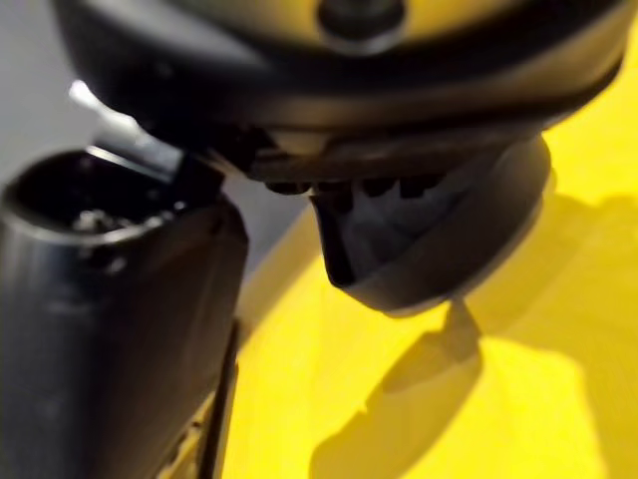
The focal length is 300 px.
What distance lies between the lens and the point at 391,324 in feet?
0.501

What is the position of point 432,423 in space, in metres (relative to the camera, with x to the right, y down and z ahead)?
(0.041, 0.069, 0.117)

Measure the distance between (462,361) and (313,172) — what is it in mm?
101

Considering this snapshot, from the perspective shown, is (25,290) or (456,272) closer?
(25,290)

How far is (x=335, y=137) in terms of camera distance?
0.053m

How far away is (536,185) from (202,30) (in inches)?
4.71

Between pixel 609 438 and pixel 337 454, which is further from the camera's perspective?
pixel 337 454

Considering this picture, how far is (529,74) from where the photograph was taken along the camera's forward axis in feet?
0.152

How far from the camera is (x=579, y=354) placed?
94 millimetres

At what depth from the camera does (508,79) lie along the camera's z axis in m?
0.046

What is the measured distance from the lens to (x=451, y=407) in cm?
11.5

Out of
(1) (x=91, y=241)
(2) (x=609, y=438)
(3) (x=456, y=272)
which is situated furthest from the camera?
(3) (x=456, y=272)

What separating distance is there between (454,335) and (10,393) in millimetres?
133

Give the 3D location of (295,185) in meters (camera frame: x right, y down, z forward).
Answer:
(-0.008, -0.017, 0.086)

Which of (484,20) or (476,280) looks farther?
(476,280)

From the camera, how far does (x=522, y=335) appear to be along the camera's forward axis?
4.28 inches

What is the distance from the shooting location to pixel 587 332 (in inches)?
3.75

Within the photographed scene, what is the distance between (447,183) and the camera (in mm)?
102

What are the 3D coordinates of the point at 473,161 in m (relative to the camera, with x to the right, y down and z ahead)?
(0.045, -0.025, 0.091)

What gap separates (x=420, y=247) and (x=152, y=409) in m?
0.094

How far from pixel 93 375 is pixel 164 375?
16mm

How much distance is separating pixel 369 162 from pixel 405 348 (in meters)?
0.105

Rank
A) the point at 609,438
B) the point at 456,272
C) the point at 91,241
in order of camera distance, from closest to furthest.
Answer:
the point at 91,241, the point at 609,438, the point at 456,272
